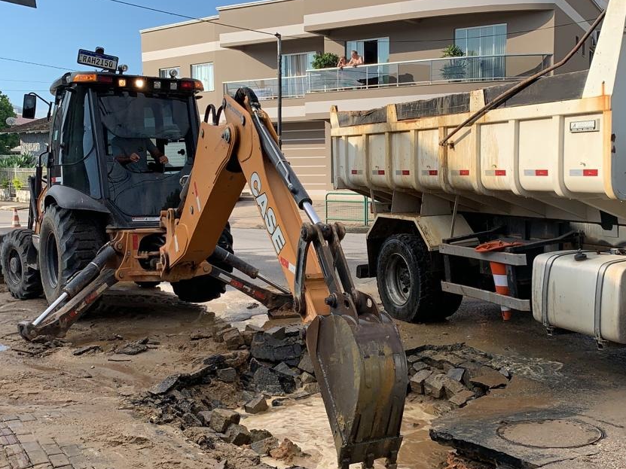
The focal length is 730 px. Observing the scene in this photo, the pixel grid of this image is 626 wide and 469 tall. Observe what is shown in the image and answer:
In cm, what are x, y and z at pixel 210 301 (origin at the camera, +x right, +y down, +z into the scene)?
(-148, 97, 1052)

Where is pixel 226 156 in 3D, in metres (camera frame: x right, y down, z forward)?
(-0.72, -0.64, 6.03)

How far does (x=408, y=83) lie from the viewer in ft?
79.6

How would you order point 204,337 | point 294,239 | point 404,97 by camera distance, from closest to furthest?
1. point 294,239
2. point 204,337
3. point 404,97

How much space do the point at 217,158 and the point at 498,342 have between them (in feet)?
12.3

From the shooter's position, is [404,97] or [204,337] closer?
[204,337]

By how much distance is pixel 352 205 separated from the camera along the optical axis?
2250 cm

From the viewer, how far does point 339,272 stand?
4040 millimetres

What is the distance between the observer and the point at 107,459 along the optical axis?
4668mm

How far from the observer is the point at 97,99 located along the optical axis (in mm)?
8647

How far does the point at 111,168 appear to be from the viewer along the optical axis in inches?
341

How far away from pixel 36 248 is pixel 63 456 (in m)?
5.75

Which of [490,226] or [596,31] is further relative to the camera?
[490,226]

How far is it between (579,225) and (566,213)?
0.22 meters

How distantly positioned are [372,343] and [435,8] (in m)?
22.8

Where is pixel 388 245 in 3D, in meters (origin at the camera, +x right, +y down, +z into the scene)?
(0.96, 0.13, 9.22)

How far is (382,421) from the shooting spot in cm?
364

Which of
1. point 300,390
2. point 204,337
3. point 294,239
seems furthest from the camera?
point 204,337

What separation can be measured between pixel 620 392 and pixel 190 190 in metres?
4.34

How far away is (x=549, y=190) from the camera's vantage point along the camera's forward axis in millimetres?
6649

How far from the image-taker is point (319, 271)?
434 centimetres

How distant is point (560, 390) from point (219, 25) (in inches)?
1111

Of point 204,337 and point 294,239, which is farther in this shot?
point 204,337
